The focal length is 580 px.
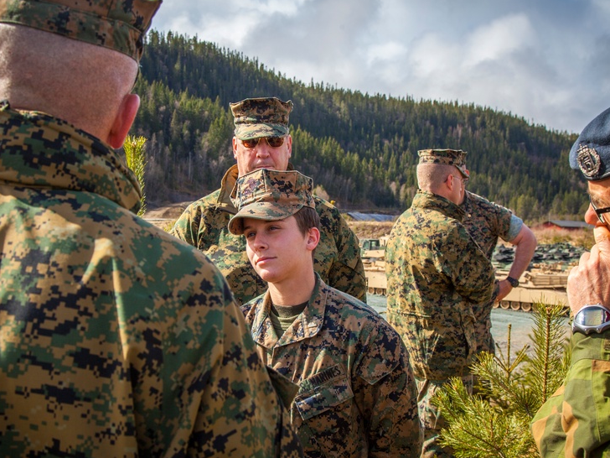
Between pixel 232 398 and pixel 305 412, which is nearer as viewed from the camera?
pixel 232 398

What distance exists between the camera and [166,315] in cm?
123

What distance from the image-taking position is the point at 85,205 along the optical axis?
49.5 inches

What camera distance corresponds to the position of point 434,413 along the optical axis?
4394 millimetres

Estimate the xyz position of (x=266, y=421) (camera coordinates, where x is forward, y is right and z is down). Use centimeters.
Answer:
(133, -9, 45)

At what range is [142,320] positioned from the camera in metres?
1.20

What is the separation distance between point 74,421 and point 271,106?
3401mm

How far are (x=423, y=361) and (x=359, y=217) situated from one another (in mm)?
69610

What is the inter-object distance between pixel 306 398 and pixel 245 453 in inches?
44.2

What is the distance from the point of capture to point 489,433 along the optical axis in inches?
80.6

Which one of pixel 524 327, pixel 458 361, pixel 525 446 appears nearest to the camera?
pixel 525 446

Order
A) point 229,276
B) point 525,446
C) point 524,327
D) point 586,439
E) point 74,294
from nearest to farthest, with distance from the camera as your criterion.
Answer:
1. point 74,294
2. point 586,439
3. point 525,446
4. point 229,276
5. point 524,327

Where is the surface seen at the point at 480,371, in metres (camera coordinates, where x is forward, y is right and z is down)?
(2.25, 0.67, 0.54)

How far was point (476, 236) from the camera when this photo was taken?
5.62 metres

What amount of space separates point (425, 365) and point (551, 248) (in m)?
28.3

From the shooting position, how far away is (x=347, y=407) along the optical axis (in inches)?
93.9

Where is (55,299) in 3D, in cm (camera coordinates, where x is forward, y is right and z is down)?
(116, -51, 14)

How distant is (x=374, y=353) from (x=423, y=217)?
2.41 meters

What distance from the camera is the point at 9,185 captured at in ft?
4.16

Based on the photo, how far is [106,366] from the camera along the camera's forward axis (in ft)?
3.84

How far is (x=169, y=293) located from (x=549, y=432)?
122 cm

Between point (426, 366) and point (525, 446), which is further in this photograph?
point (426, 366)

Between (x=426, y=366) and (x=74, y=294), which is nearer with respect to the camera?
(x=74, y=294)
